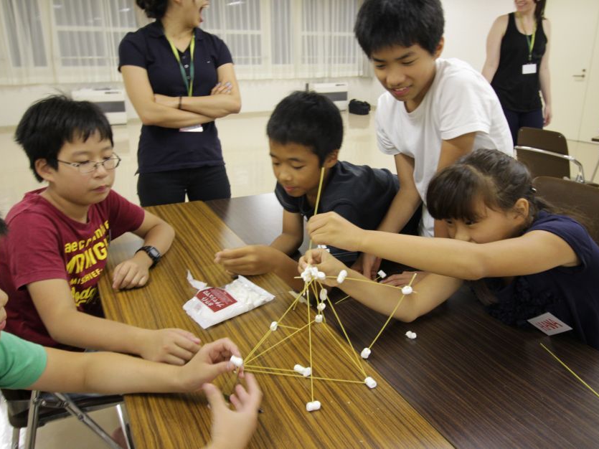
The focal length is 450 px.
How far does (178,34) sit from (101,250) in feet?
3.94

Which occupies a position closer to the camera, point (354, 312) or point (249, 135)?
point (354, 312)

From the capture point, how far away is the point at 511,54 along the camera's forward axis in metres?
3.62

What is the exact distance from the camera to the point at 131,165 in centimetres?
601

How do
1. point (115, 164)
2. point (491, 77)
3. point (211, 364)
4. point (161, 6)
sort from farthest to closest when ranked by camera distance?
point (491, 77) → point (161, 6) → point (115, 164) → point (211, 364)

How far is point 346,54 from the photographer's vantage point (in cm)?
1069

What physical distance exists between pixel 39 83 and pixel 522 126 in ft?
25.9

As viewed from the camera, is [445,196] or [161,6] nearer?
[445,196]

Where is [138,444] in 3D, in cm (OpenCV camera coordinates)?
(-28, 39, 80)

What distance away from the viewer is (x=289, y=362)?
1.02m

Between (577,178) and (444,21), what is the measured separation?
8.88ft

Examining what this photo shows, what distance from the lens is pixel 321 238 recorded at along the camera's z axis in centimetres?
116

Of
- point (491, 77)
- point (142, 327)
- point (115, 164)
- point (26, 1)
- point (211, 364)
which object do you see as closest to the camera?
point (211, 364)

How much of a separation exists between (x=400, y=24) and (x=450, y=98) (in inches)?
11.8

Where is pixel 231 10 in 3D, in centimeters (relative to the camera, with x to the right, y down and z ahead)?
(-137, -432, 910)

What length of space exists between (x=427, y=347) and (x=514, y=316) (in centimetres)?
29

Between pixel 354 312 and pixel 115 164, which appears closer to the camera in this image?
pixel 354 312

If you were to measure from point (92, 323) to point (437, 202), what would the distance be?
967 mm

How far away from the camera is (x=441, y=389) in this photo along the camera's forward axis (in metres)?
0.94

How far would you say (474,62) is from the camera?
9.56 meters

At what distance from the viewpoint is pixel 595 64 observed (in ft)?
24.9

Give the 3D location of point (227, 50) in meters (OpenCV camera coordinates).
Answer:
(-0.38, -0.92, 2.38)

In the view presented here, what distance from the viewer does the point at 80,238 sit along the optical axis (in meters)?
1.49
